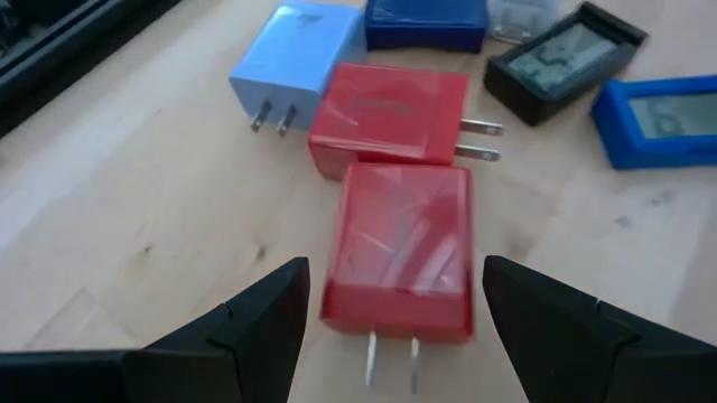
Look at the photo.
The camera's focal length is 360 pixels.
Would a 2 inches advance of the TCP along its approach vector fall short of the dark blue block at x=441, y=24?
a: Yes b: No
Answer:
a
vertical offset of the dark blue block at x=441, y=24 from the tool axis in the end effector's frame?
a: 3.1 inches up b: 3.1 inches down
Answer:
a
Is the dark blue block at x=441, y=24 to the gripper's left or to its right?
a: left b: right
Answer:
b
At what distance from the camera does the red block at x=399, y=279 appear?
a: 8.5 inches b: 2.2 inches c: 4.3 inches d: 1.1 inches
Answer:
c
